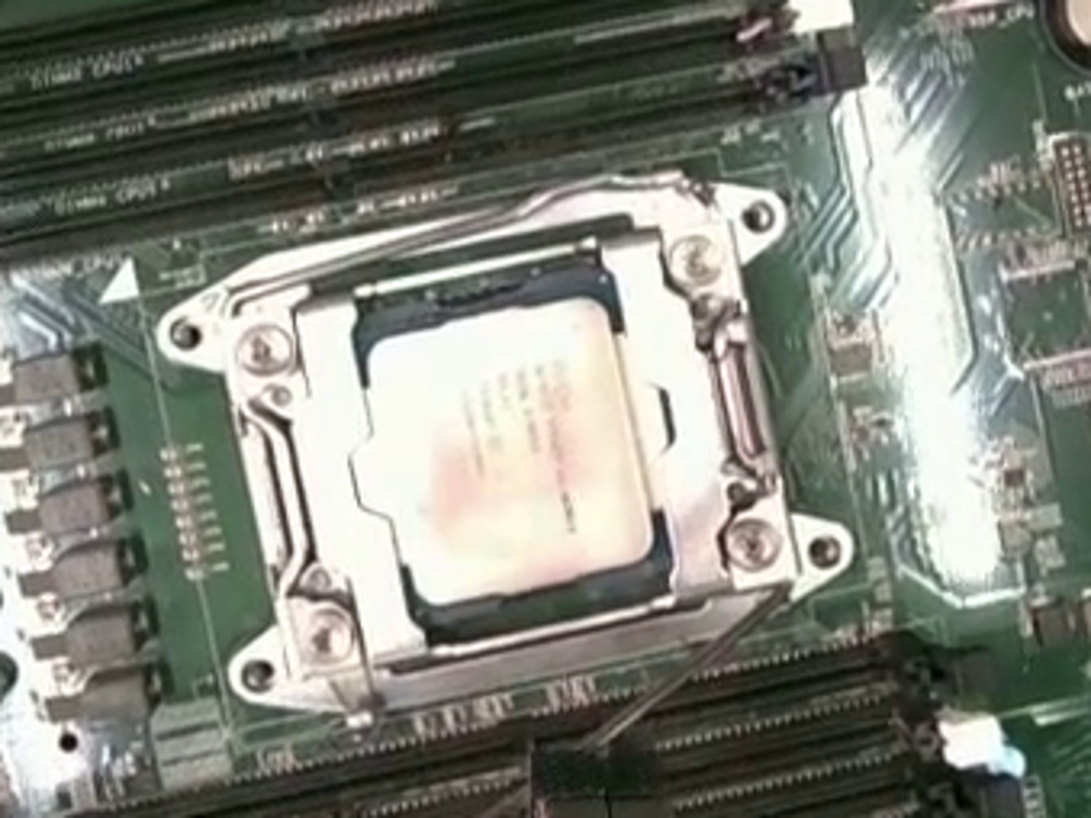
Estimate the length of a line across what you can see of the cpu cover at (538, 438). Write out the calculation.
Actual size: about 8.3 cm
Endpoints: (253, 501), (765, 388)
Apparent size = sqrt((765 - 253)^2 + (501 - 388)^2) = 524 px
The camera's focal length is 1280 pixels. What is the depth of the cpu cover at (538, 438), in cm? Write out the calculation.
Distance = focal length * actual size / apparent size = 1280 * 8.3 / 524 = 20.3 cm
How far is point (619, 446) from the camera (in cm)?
20.1
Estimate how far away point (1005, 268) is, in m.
0.21
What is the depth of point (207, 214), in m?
0.20
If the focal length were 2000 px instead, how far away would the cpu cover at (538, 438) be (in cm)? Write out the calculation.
Distance = focal length * actual size / apparent size = 2000 * 8.3 / 524 = 31.7 cm
